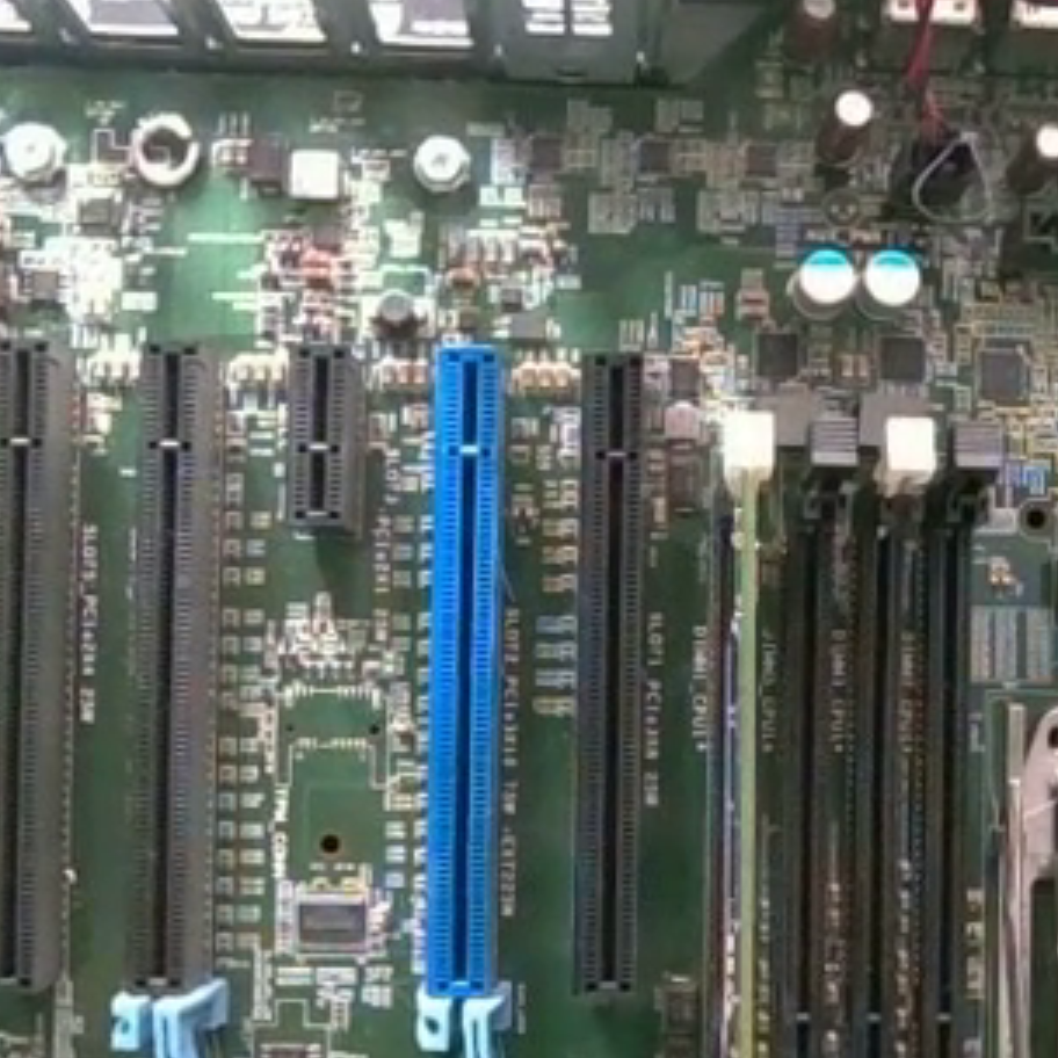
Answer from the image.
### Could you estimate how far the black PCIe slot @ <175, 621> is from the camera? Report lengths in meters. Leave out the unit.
0.193

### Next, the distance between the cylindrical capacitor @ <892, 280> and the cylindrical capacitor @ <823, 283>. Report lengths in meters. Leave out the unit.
0.010

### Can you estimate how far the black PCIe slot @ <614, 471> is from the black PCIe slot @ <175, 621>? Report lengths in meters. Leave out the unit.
0.065

